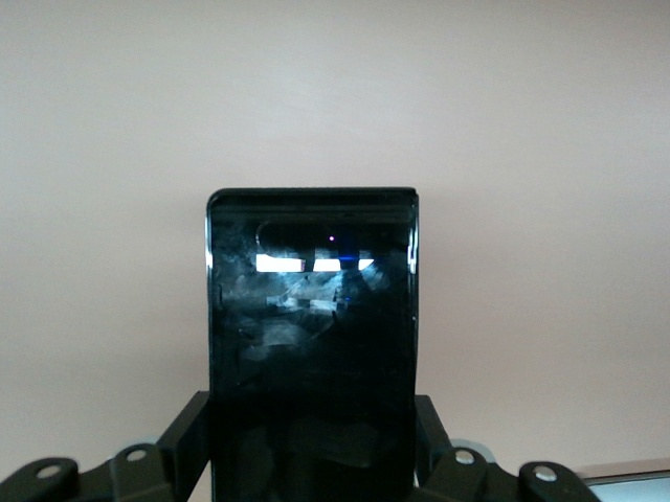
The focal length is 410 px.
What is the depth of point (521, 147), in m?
0.374
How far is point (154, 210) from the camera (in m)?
0.374
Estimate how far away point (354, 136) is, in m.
0.365
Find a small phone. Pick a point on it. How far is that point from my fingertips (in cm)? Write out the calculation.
Where the fingertips would meet: at (312, 408), depth ≈ 16.4 cm
Small phone: at (312, 287), depth ≈ 13.3 cm
Ahead = object depth - fingertip depth = 13.3 - 16.4 = -3.1 cm
Right of the fingertips ≈ 0.2 cm
Down from the fingertips ≈ -5.2 cm
Total distance = sqrt(ahead^2 + right^2 + down^2) = sqrt((-3.1)^2 + 0.2^2 + (-5.2)^2) = 6.1 cm
